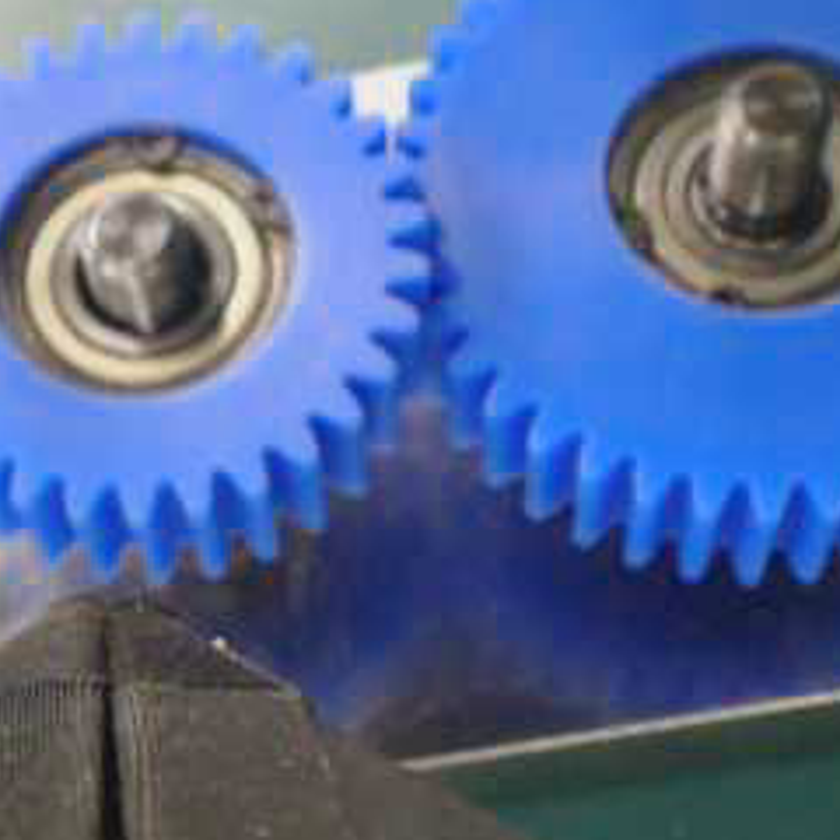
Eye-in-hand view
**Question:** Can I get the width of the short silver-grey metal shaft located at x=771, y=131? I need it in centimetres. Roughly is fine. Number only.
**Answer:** 1

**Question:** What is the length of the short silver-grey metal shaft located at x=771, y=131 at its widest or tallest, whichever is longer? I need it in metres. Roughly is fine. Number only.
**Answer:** 0.02

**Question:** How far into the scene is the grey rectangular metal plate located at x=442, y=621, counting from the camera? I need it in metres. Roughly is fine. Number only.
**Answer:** 0.28

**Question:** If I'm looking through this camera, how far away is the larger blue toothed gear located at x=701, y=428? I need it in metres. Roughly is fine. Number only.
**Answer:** 0.24

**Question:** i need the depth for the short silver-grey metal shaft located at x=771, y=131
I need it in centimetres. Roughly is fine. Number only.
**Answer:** 24

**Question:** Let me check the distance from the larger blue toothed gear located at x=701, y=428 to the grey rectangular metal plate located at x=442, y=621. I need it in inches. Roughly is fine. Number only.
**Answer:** 2

